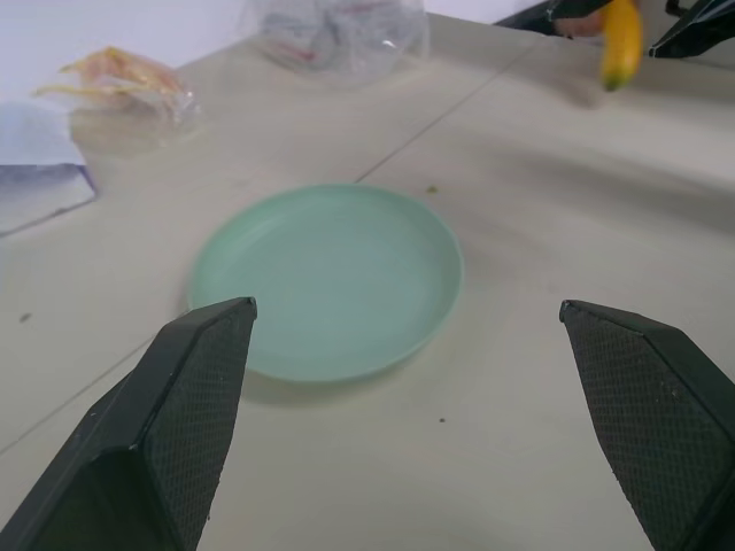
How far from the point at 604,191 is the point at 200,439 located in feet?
1.349

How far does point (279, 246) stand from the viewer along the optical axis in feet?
1.159

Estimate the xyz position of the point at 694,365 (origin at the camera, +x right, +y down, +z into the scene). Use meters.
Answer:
(0.050, 0.013, 0.069)

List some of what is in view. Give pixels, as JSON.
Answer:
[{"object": "yellow banana", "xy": [620, 41]}]

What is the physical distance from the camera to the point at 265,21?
23.49 inches

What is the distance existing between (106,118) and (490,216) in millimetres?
429

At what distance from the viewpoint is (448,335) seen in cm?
28.8

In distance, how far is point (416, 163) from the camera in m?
0.437

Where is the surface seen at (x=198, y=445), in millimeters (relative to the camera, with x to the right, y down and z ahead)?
(-27, 27, 71)

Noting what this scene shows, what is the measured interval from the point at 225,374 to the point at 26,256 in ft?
1.257

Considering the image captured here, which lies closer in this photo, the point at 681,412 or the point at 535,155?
the point at 681,412

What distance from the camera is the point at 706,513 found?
0.062 metres

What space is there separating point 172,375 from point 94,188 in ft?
1.430

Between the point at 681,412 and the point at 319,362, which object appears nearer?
the point at 681,412

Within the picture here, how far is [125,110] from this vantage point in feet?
1.560

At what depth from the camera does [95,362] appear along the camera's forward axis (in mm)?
287

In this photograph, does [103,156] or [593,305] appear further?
[103,156]

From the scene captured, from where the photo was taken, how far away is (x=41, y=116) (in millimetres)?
426
